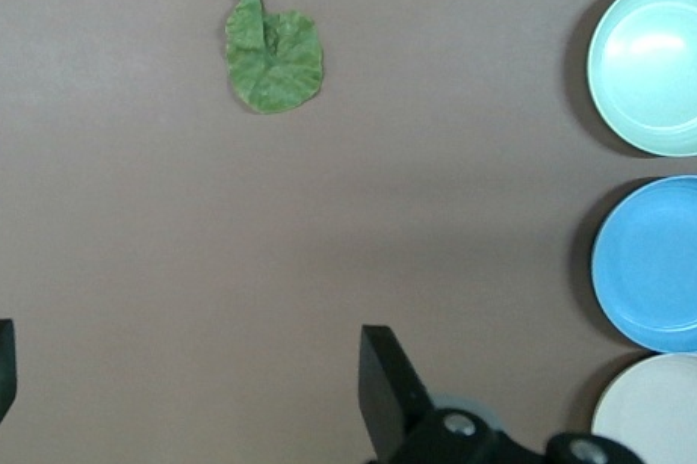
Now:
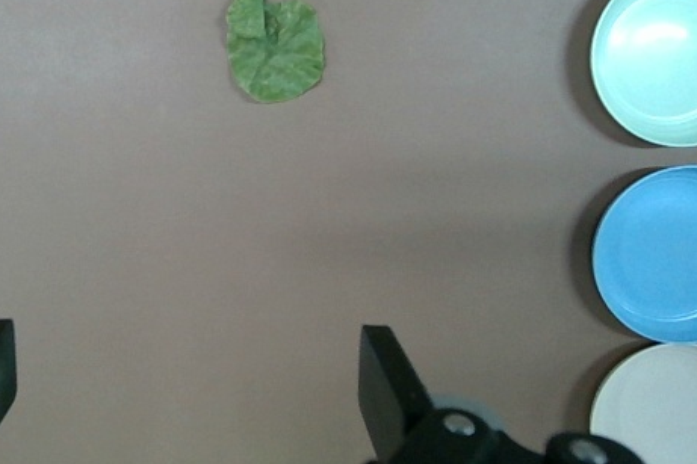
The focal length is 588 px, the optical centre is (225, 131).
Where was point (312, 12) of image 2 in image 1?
[310, 24]
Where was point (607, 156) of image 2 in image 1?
[605, 166]
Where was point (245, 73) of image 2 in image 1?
[244, 84]
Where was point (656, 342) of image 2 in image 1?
[657, 352]
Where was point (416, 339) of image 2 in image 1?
[416, 349]
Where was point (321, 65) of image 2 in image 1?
[320, 76]
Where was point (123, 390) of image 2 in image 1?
[123, 401]
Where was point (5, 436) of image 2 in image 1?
[4, 447]
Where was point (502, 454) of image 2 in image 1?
on the gripper
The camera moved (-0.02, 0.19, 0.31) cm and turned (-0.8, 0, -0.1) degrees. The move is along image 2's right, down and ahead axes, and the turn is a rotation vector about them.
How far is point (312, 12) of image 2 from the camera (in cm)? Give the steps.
Match in image 1: (310, 24)
Lens distortion: small
Corrected for the turn = (310, 24) rotated by (0.8, 0, 0.1) degrees = (310, 16)
Shift in y = 16 - 12 = 4 px, too small to triangulate
Depth: about 64.3 cm
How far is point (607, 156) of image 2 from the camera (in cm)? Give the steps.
Match in image 1: (605, 166)
Lens distortion: small
Corrected for the turn = (605, 166) rotated by (0.8, 0, 0.1) degrees = (605, 158)
Shift in x = 605 - 607 = -2 px, too small to triangulate
Depth: about 65.0 cm
